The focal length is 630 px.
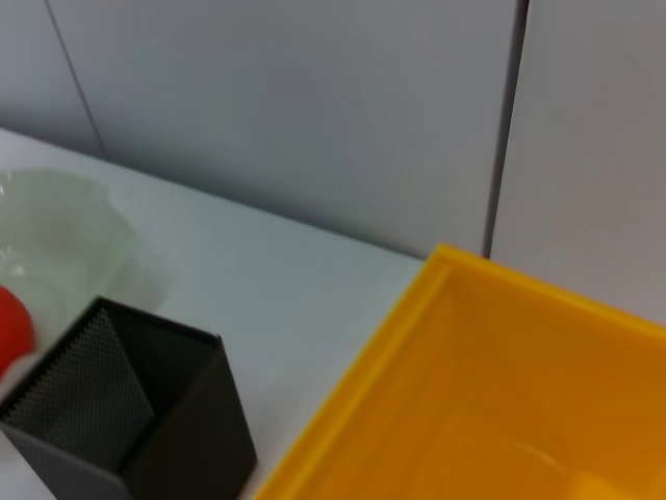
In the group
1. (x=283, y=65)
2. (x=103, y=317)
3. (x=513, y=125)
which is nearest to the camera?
(x=103, y=317)

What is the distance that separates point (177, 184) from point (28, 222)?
124mm

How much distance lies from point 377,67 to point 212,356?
0.227 m

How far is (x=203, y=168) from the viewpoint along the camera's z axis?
569 mm

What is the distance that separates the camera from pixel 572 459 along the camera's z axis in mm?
355

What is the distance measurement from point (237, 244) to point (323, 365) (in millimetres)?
138

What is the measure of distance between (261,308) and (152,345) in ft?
0.451

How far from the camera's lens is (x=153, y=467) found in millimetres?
264

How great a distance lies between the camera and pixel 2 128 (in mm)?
672

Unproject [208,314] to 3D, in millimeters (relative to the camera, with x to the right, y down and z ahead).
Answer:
(-93, 44, 448)

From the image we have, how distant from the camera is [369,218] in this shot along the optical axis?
0.505m

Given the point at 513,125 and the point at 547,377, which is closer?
the point at 547,377

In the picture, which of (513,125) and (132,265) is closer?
(513,125)

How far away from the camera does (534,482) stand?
0.351 m

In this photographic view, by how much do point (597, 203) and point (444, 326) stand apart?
5.47 inches

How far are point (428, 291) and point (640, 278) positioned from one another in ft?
0.611

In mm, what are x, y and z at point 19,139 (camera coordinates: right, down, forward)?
(-312, -110, 620)

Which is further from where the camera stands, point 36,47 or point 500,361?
point 36,47

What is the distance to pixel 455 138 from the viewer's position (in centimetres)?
41.9

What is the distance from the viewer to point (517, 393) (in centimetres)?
35.7

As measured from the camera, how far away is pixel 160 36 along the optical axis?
1.631 ft

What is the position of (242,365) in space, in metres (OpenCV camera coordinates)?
(-0.064, 0.075, 0.414)

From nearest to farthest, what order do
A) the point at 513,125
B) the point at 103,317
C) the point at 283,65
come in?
1. the point at 103,317
2. the point at 513,125
3. the point at 283,65
